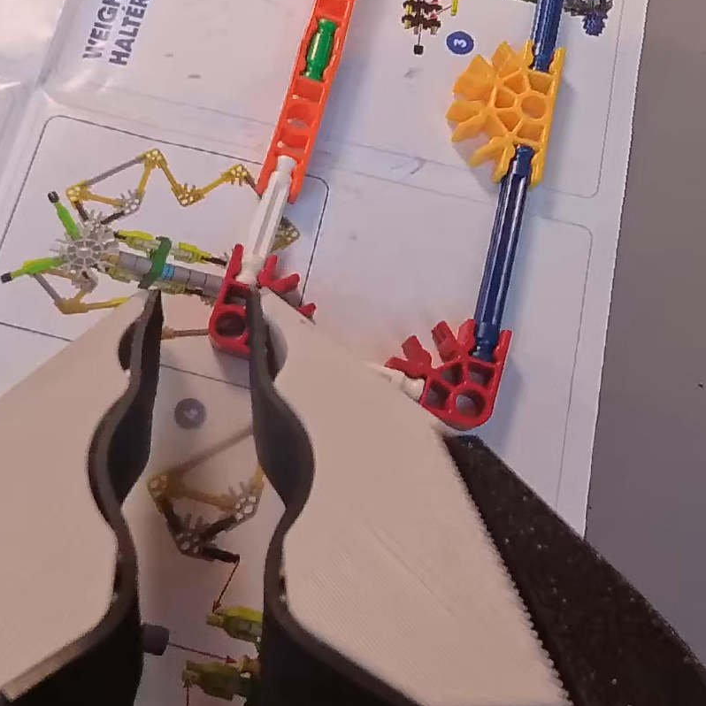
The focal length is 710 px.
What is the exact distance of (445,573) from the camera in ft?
0.261

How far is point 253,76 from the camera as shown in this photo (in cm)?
17.9

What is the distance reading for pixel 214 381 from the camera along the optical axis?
15.4cm

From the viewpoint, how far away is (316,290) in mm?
166

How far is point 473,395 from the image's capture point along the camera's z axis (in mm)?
160

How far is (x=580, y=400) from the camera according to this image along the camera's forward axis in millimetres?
170
